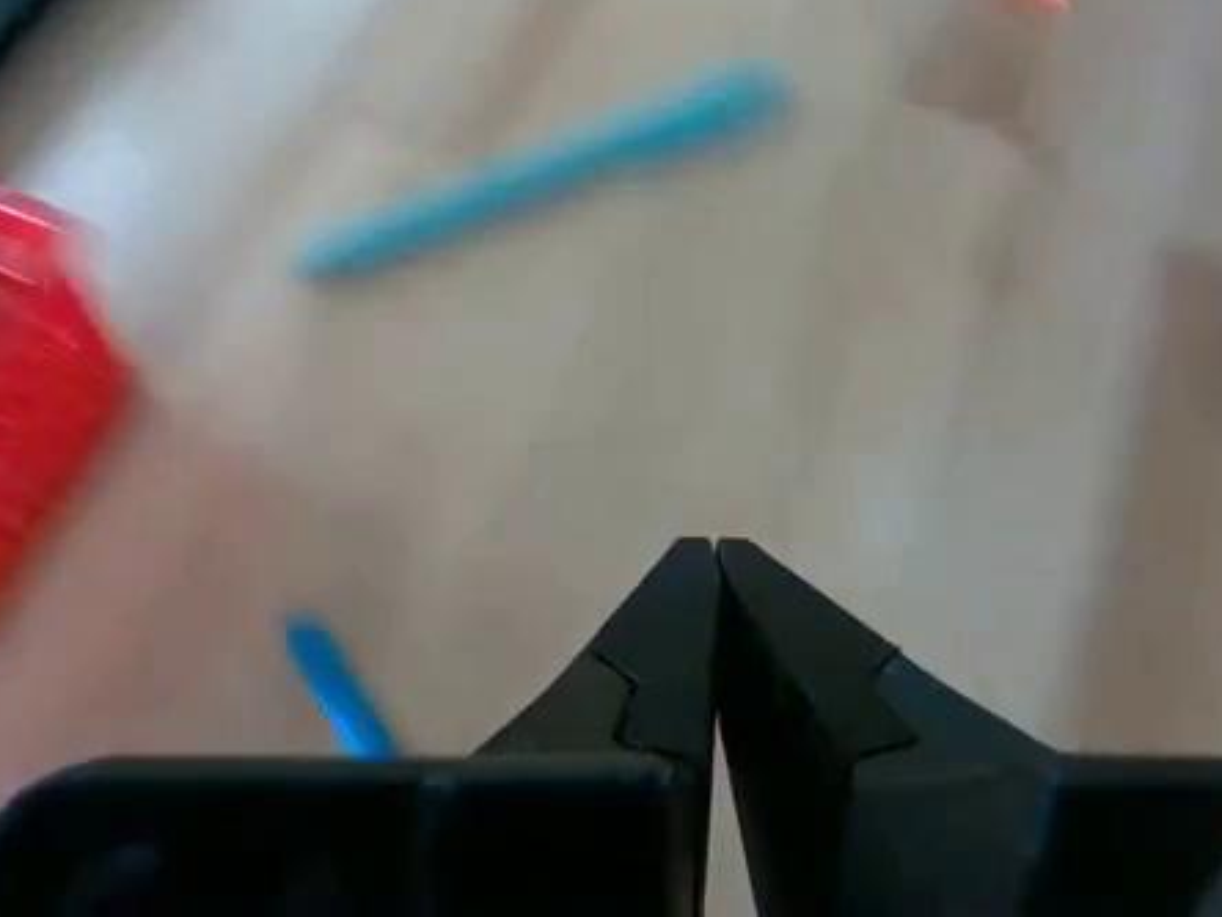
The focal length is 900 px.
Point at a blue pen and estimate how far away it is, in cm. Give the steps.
Location: (733, 100)
Edges: (302, 271), (786, 80)
Size in pixels = √((786 − 302)² + (271 − 80)²) = 520 px
Physical size ≈ 15.1 cm
Distance = focal length × physical size / size in pixels = 900 × 15.1 / 520 = 26.1 cm
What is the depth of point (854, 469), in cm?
21.9
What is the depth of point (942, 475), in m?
0.218
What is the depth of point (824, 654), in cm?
7.4
